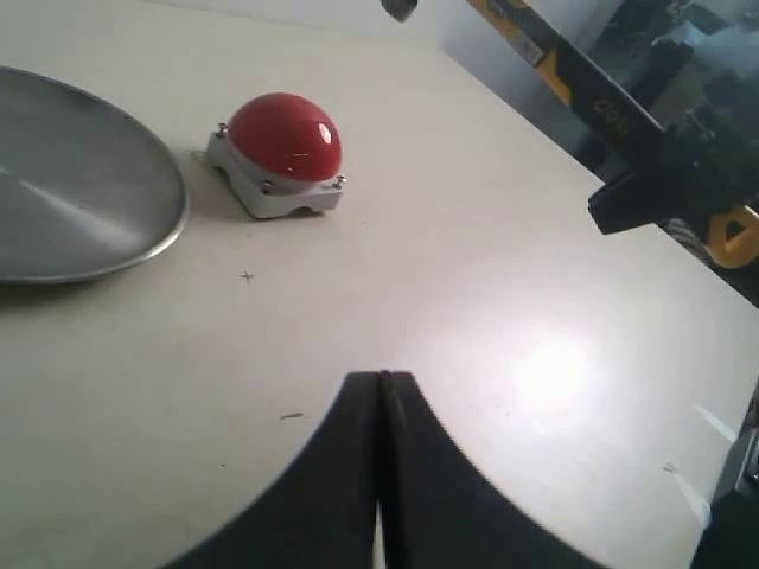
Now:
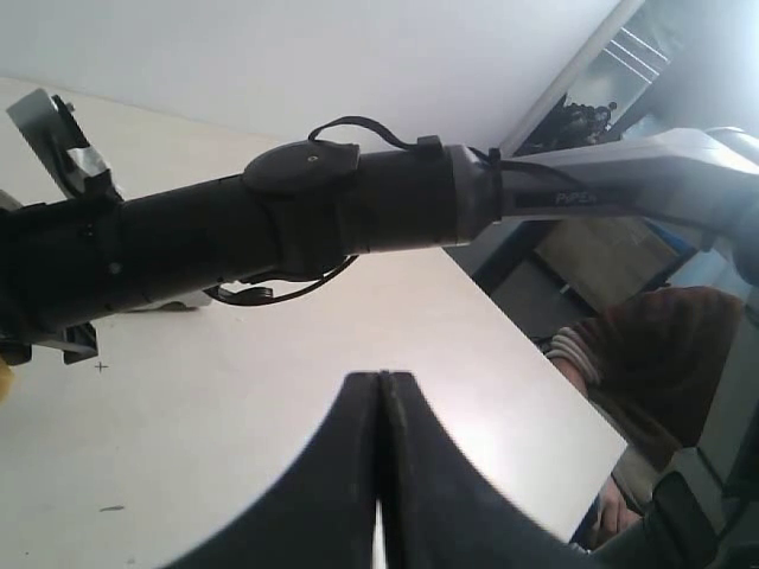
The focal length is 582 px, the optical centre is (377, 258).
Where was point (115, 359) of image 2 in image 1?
[259, 268]
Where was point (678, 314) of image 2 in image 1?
out of view
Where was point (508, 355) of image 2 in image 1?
[633, 241]
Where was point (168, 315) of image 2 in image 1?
[299, 222]
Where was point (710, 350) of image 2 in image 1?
out of view
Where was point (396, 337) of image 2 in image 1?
[519, 230]
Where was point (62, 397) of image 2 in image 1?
[218, 309]
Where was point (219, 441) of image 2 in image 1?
[375, 344]
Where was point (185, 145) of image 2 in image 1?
[271, 47]
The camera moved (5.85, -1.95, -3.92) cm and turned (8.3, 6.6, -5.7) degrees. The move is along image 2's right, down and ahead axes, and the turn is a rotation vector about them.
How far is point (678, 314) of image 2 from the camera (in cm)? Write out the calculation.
Same point in image 1: out of view, so can't triangulate
Depth ≈ 117.8 cm
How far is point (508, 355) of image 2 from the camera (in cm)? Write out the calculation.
Same point in image 1: (633, 241)
Lens distortion: small
Without the rotation = (633, 241) rotated by (-8.3, -6.6, 5.7) degrees = (555, 346)
Shift in x = 555 − 508 = 47 px
Pixels from centre = 555 − 377 = 178 px
Depth = (focal length × move right − pixels from centre × move ahead) / shift = (582 × 5.85 − 178 × (-3.92)) / 47 = (3404.7 − (-697.76)) / 47 = 4102.46 / 47 = 87.3 cm
